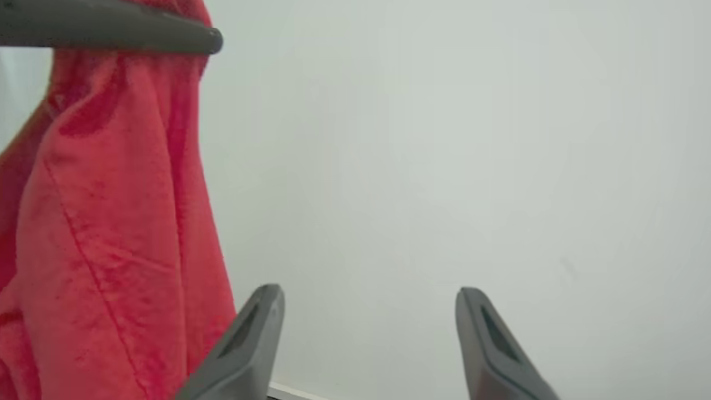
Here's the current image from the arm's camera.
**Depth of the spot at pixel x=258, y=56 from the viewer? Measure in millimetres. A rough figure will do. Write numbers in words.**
seven hundred forty-five millimetres

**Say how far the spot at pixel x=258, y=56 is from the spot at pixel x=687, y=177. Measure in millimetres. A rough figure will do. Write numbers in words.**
six hundred fifty-three millimetres

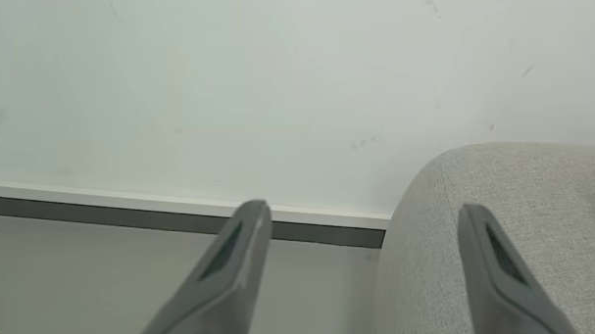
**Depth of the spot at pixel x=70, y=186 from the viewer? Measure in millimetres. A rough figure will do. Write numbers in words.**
eight hundred fifty-three millimetres

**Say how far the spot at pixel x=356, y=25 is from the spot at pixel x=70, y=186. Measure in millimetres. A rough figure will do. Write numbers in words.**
five hundred forty-five millimetres

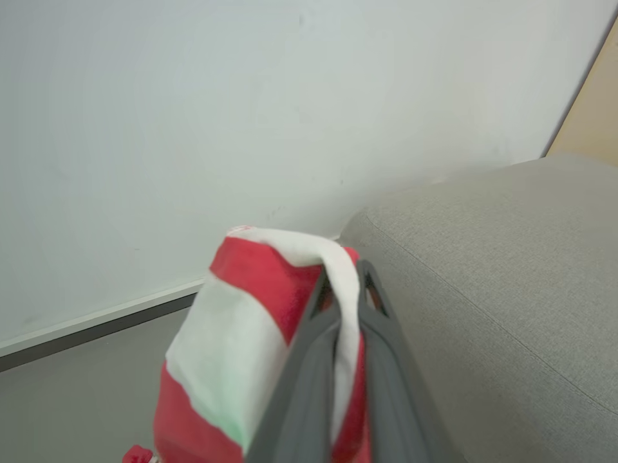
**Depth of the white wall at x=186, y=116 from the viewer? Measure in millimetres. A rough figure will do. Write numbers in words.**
five hundred fifty-eight millimetres

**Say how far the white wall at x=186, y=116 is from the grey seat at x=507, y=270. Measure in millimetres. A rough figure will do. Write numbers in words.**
five hundred seventy-five millimetres

